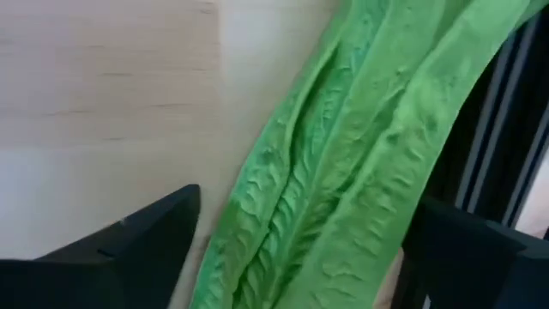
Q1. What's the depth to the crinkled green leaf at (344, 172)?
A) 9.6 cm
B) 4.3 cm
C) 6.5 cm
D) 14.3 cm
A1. A

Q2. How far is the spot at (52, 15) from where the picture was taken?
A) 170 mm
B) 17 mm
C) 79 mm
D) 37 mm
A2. C

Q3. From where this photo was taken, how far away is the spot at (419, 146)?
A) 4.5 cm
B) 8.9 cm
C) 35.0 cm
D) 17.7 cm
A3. B

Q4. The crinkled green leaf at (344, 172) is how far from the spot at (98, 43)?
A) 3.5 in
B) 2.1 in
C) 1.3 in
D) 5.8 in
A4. A

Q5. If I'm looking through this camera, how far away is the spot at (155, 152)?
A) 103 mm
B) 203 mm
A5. A

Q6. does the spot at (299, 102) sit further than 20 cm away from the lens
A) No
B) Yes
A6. A

